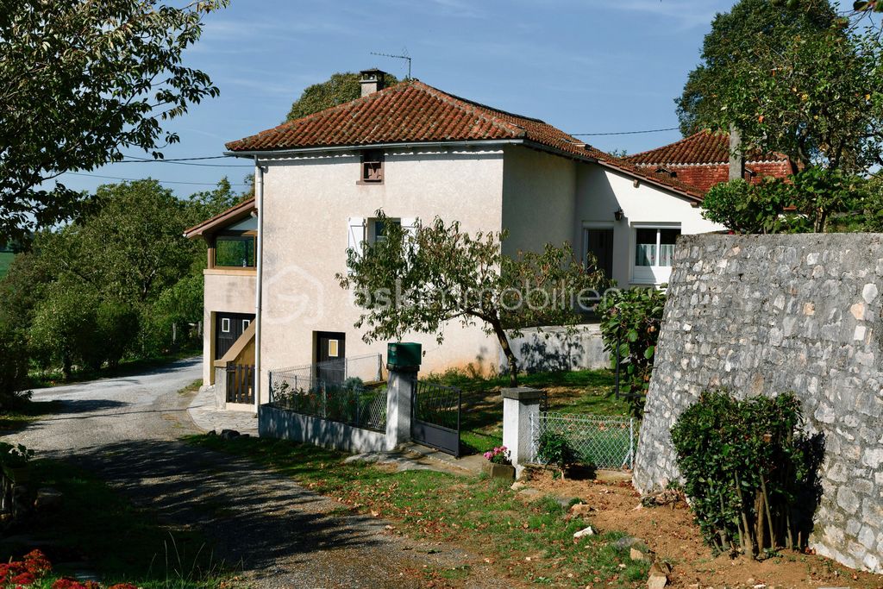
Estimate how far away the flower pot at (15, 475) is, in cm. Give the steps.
Edge pixels: (0, 474), (30, 475)
Physical span ≈ 42.7 cm
Span in pixels = sqrt((30 - 0)^2 + (475 - 474)^2) = 30 px
Focal length ≈ 810 px
Depth = focal length * physical span / span in pixels = 810 * 42.7 / 30 = 1152.9 cm
